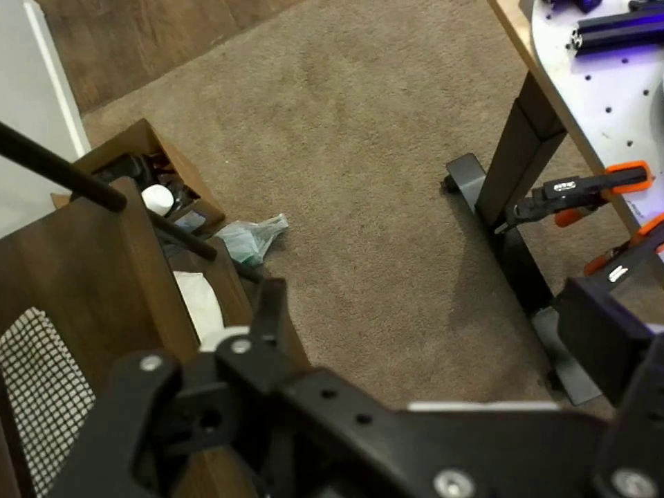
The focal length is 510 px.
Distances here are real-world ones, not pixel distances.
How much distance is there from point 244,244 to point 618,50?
3.485 feet

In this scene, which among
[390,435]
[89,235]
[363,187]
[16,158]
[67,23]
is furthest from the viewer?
[67,23]

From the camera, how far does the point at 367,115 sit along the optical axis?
1.575 meters

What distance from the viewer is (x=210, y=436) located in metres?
0.115

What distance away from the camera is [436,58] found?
1.577 meters

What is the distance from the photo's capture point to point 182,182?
1.288 metres

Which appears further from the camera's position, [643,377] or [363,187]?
[363,187]

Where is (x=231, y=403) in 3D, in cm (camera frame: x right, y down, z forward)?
(-2.2, 3.5, 11.3)

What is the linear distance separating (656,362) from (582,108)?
49.2cm

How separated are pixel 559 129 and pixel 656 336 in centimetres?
69.4

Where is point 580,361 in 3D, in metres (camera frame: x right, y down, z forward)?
(0.074, 0.033, 0.150)

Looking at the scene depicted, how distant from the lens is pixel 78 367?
68.0cm

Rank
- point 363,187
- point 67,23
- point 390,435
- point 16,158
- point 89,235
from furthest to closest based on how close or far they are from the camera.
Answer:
point 67,23
point 363,187
point 89,235
point 16,158
point 390,435

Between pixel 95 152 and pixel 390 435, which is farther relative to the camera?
pixel 95 152

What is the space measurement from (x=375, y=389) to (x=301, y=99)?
922 mm

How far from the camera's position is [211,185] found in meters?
1.614

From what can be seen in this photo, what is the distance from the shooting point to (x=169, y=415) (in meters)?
0.103

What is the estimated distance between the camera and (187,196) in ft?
4.327

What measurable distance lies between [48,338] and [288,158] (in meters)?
1.019

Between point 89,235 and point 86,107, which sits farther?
point 86,107

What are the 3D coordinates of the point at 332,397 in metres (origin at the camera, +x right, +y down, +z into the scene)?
(0.000, 0.027, 0.091)

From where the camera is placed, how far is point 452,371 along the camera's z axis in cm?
136.5

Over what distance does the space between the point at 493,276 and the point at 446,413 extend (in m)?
1.371
